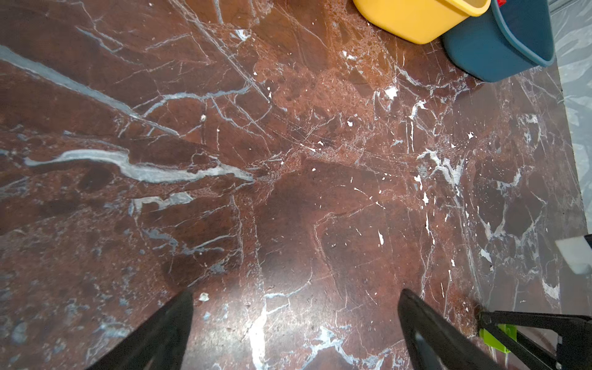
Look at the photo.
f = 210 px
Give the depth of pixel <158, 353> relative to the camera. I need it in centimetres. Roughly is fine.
8
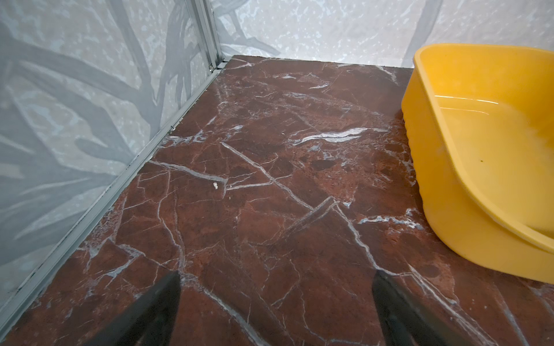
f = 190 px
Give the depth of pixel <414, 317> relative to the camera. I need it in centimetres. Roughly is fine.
7
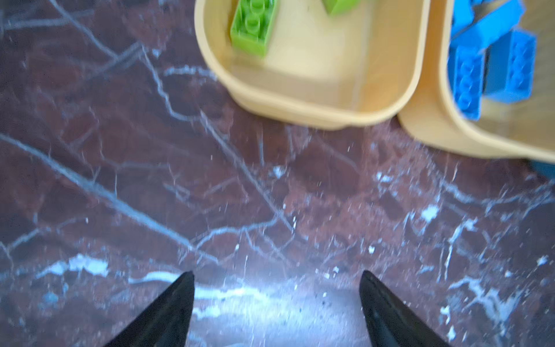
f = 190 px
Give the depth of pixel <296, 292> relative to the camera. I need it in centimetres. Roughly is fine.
19
